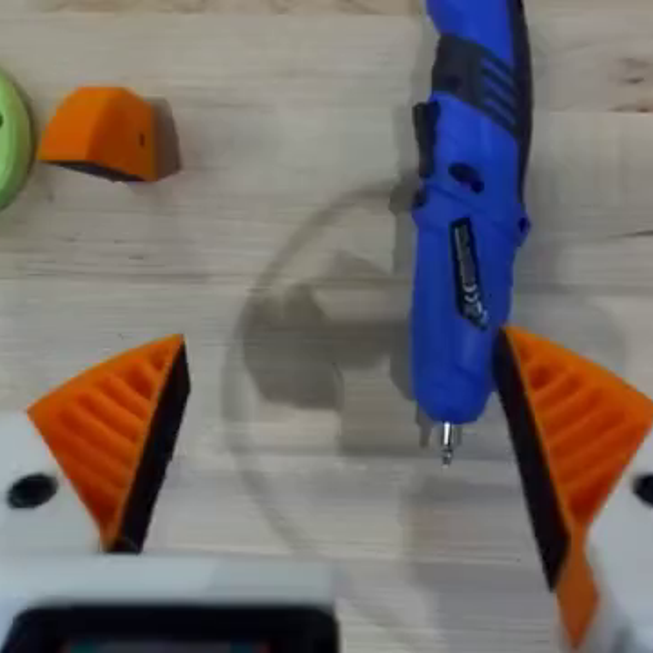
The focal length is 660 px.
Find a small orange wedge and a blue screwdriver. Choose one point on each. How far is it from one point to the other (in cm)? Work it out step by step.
Small orange wedge: pixel (100, 135), depth ≈ 27.3 cm
Blue screwdriver: pixel (474, 216), depth ≈ 29.9 cm
Difference in the image plane ≈ 16.2 cm
Depth difference = 29.9 − 27.3 = 2.6 cm
Total distance = √(difference in the image plane² + depth difference²) = √(16.2² + 2.6²) = 16.4 cm
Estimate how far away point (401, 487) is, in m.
0.356
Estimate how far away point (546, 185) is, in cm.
33.6
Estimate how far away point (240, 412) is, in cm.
35.7
